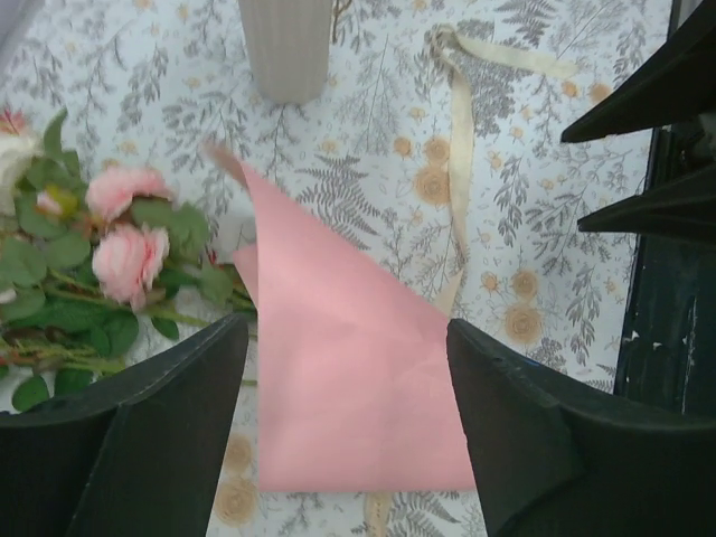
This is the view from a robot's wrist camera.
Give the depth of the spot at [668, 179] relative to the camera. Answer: The spot at [668, 179] sits about 0.505 meters away.
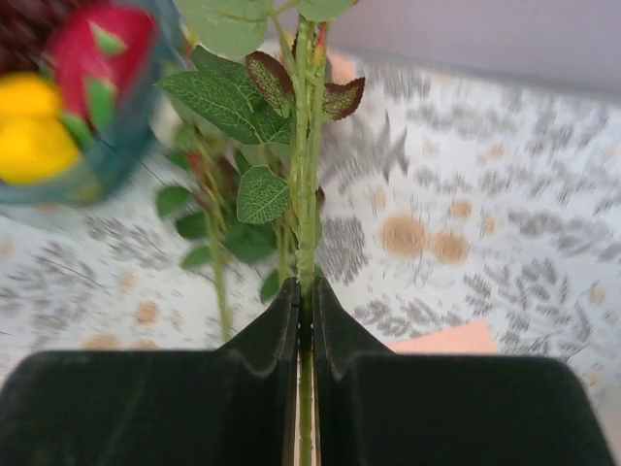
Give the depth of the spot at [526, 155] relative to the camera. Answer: The spot at [526, 155] sits about 0.351 meters away.
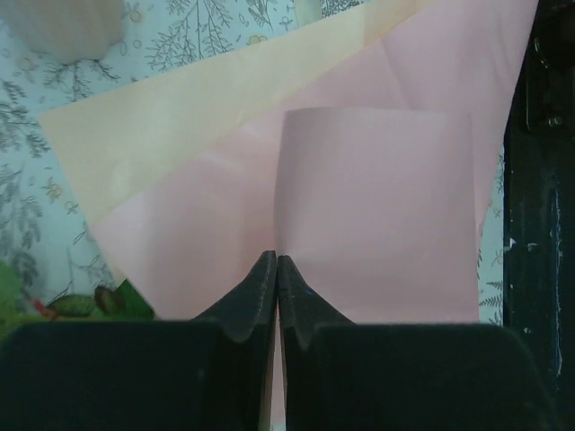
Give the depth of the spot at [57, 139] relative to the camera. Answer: The spot at [57, 139] sits about 0.261 meters away.
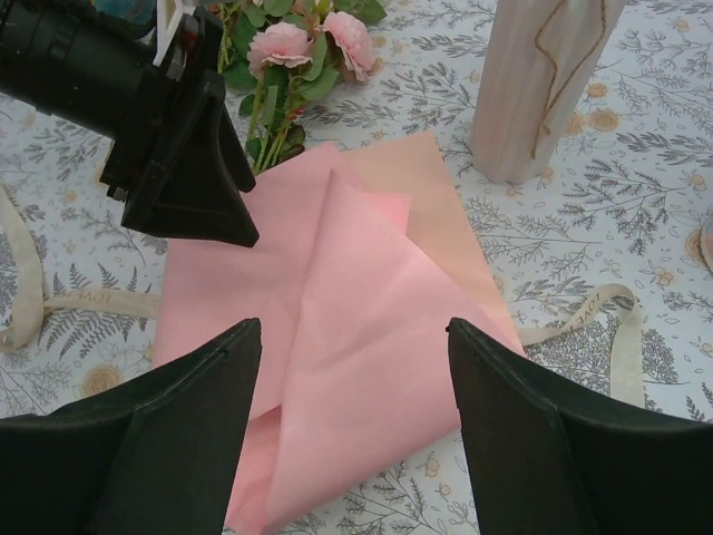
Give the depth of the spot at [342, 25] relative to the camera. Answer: The spot at [342, 25] sits about 0.453 meters away.
